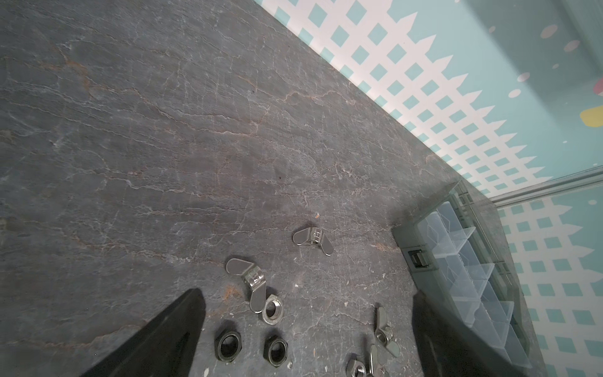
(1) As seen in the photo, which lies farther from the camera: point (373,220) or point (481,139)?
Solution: Point (481,139)
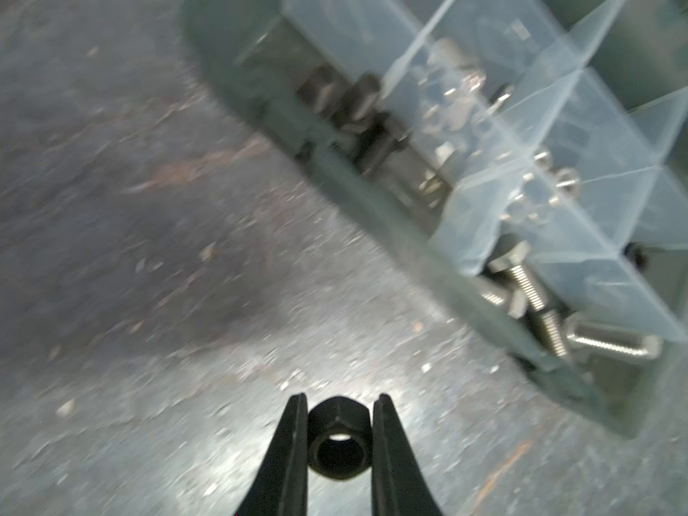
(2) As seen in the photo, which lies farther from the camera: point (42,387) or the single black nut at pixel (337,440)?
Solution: Point (42,387)
